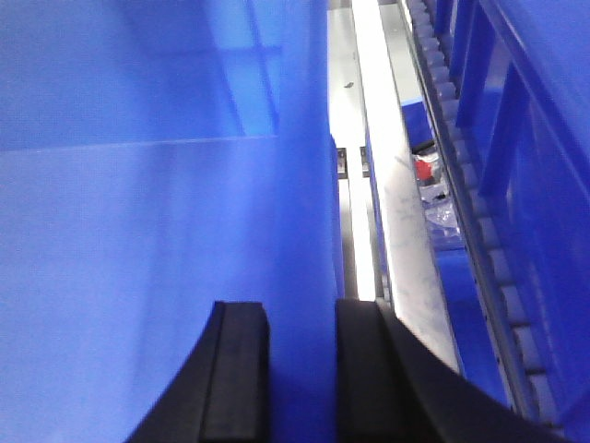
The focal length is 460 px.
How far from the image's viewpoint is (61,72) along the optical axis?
0.280 m

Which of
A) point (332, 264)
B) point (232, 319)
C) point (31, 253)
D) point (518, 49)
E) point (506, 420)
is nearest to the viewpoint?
point (506, 420)

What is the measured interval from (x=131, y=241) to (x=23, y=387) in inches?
4.08

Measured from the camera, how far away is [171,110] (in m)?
0.309

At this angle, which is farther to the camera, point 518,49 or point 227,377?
point 518,49

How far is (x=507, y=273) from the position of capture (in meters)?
0.373

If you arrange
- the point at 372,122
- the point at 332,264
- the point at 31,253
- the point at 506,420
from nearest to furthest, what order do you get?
the point at 506,420
the point at 332,264
the point at 31,253
the point at 372,122

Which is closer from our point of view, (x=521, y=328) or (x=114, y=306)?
(x=114, y=306)

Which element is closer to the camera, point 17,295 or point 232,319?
point 232,319

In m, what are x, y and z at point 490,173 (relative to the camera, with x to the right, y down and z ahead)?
(0.168, -0.029, 0.390)

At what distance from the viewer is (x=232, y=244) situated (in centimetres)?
29.2

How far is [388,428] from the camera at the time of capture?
0.071 meters

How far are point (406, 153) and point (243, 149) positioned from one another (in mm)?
179

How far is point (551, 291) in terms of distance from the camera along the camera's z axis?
0.299 metres

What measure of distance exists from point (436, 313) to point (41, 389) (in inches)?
10.31

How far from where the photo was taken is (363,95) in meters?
0.492

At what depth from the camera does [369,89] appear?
494 millimetres

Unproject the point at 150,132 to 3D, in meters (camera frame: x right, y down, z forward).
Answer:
(-0.103, -0.054, 0.329)

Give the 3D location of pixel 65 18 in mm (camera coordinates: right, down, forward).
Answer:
(-125, -104, 252)

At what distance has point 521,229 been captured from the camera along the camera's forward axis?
0.311 metres

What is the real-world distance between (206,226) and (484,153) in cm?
27.4

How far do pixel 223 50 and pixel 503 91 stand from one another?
0.591 ft

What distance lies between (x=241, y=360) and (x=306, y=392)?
0.018 m
